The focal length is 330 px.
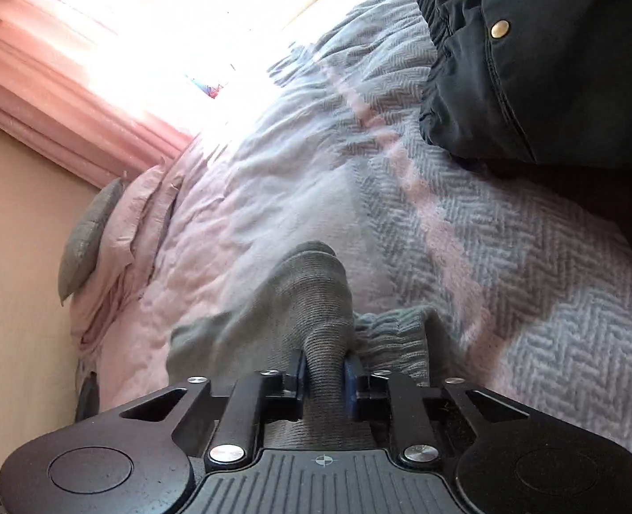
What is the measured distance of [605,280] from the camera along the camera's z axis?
12.9 centimetres

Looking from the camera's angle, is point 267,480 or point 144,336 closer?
point 267,480

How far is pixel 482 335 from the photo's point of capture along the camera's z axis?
0.179 metres

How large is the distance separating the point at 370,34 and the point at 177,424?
2.352 feet

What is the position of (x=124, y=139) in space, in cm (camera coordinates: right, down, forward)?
(-112.5, -71.3, 162.2)

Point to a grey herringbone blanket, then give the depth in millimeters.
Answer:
(523, 326), 160 millimeters

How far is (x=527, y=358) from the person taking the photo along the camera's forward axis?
0.489 ft

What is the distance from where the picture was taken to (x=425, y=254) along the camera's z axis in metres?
0.239

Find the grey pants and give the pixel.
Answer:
(316,300)

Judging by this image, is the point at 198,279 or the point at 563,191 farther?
the point at 198,279

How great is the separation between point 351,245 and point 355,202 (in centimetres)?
5.3

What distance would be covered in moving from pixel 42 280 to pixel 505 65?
6.726 ft

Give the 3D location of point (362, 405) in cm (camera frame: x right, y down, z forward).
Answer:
(1.4, 4.5, 9.2)

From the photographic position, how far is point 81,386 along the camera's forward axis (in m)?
1.037

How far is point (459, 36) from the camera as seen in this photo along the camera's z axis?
0.200 metres

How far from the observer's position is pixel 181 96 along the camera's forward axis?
1.579 meters

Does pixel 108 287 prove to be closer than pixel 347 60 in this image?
No

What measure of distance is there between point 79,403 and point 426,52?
144.0 cm

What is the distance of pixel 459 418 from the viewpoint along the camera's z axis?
0.068m
